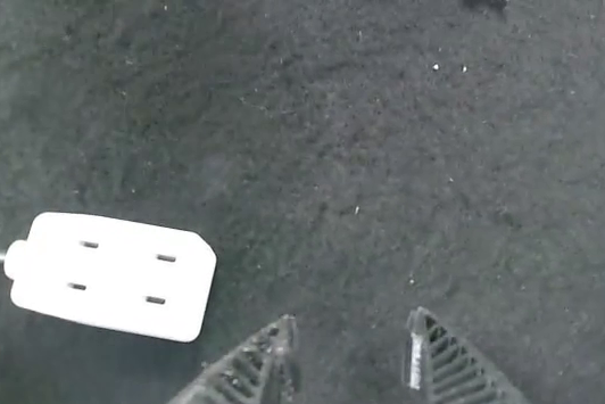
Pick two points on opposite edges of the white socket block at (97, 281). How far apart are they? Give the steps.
True size ≈ 3.0 cm
Edge pixels: (90, 324), (109, 218)
Size in pixels = √((109 - 90)² + (324 - 218)²) = 108 px
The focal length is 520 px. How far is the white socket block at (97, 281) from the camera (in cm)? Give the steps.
Depth = focal length × true size / size in pixels = 520 × 3.0 / 108 = 14.4 cm
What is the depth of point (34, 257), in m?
0.14
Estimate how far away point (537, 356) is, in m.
0.16
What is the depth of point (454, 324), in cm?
16.3
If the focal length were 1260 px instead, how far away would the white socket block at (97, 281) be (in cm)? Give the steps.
Depth = focal length × true size / size in pixels = 1260 × 3.0 / 108 = 35.0 cm
